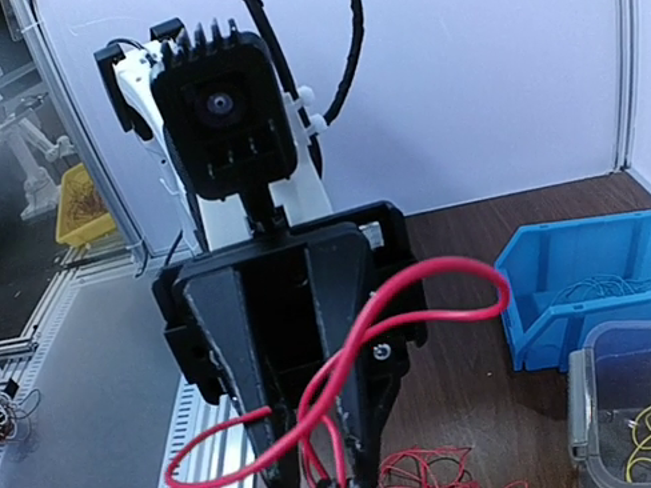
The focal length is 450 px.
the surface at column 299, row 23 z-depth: 26 inches
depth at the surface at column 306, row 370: 7 inches
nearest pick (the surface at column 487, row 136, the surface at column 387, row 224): the surface at column 387, row 224
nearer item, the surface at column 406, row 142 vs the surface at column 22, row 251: the surface at column 406, row 142
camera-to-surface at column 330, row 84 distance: 28 inches
